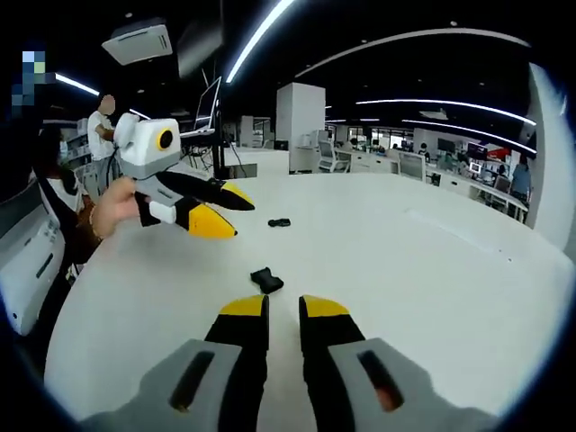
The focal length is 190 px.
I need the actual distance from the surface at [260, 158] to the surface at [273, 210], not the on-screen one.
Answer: ~182.0 centimetres
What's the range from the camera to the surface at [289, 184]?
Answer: ~54.6 centimetres
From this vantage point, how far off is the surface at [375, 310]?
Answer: ~14.1 centimetres
